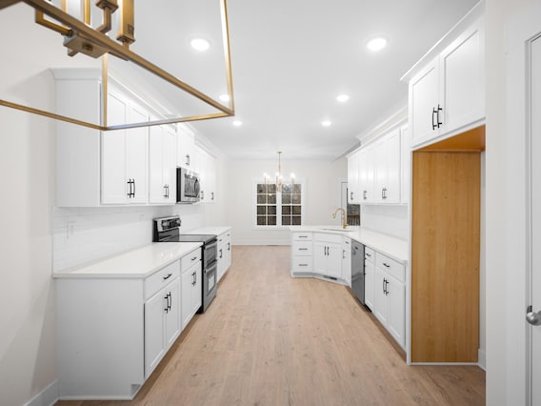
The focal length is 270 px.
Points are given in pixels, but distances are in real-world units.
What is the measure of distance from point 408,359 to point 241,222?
6.61 metres

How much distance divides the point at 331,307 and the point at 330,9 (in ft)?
10.5

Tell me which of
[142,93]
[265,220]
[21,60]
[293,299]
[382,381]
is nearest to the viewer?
[21,60]

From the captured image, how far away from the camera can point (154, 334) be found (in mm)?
2129

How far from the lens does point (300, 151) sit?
7.20 meters

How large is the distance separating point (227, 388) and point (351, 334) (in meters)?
1.40

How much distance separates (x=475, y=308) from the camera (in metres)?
2.22

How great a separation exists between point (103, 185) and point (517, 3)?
8.69 feet

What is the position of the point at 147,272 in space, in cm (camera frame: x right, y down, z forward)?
(-88, 50, 201)

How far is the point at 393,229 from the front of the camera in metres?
3.92

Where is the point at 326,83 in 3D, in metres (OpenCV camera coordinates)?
(0.65, -1.38, 3.12)

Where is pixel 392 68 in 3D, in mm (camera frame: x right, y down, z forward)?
(1254, -1376, 2726)

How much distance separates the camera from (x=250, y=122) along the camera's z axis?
185 inches

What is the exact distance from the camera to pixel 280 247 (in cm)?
816

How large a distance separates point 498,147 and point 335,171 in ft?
23.8

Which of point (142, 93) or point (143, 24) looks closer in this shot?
point (143, 24)

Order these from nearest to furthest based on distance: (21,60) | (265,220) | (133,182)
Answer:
1. (21,60)
2. (133,182)
3. (265,220)

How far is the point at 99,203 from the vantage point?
81.6 inches

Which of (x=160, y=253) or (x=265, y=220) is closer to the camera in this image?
(x=160, y=253)

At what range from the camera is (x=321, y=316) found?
10.7 ft

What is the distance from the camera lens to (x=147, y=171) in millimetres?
2758

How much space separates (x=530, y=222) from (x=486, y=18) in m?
1.09

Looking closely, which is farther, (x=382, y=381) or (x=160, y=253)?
(x=160, y=253)
